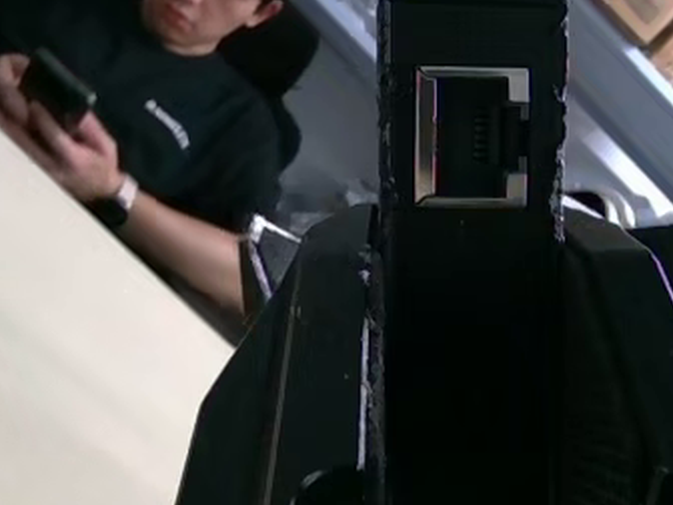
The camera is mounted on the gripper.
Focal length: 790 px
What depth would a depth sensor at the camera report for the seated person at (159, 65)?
Roughly 110.0 centimetres.
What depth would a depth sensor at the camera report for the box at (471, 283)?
Roughly 8.4 centimetres.
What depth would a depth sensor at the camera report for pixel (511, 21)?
Roughly 8.3 centimetres.
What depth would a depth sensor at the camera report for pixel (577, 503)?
Roughly 7.7 centimetres.
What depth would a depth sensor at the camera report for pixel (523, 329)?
Roughly 8.3 centimetres.
